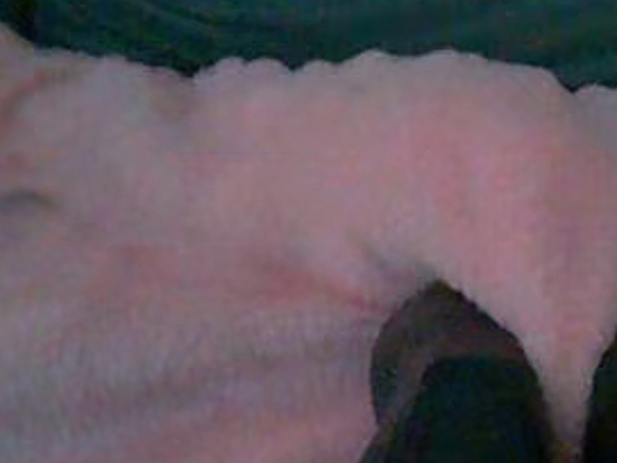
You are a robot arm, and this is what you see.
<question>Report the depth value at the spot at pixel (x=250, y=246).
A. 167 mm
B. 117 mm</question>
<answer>B</answer>
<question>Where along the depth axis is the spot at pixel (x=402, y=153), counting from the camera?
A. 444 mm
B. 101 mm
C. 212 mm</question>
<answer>B</answer>
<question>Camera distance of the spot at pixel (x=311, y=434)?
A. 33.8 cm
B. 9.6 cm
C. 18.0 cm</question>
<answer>B</answer>
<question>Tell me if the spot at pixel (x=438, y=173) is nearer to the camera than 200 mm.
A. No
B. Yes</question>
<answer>B</answer>
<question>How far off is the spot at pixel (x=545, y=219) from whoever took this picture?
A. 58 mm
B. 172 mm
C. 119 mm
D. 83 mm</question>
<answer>D</answer>
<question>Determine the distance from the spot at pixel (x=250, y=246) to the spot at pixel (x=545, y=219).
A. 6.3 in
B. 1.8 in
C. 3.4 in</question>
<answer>B</answer>
